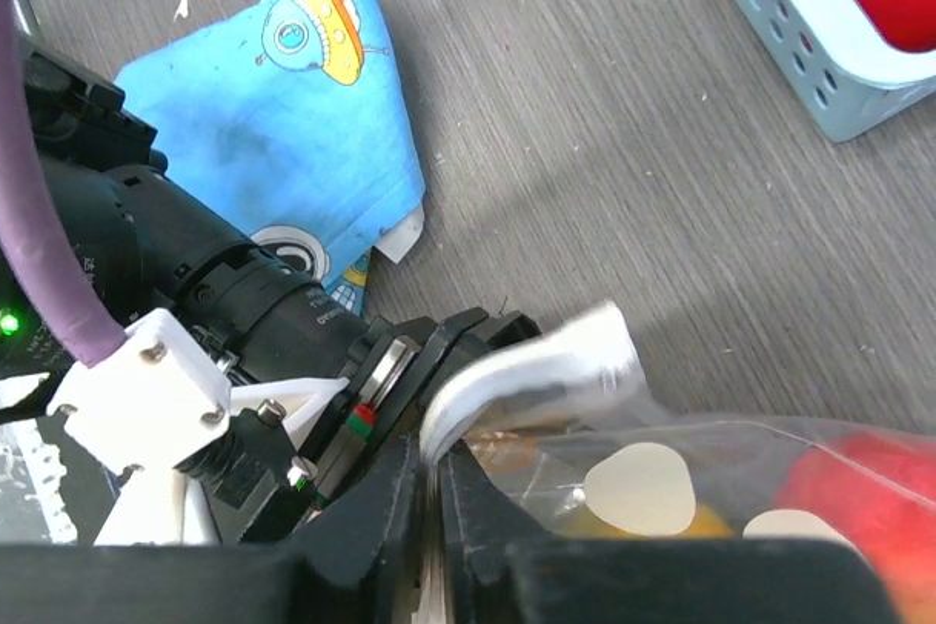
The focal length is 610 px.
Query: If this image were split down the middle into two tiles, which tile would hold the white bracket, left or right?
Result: left
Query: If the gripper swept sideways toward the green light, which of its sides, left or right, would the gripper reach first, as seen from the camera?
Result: right
